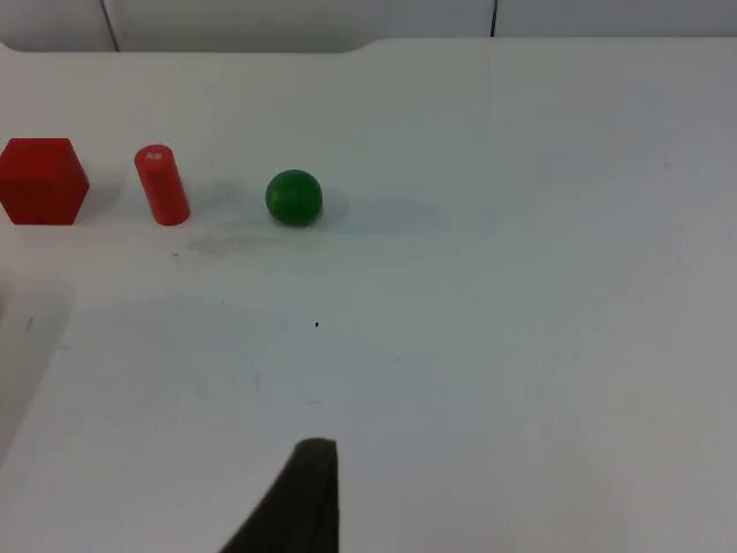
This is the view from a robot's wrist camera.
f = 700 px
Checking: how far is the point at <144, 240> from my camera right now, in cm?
About 55.5 cm
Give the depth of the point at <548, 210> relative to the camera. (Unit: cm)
About 56.7 cm
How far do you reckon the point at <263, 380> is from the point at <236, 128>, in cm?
About 28.3 cm
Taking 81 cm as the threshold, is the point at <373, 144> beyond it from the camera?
No
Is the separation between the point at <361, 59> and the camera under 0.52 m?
No
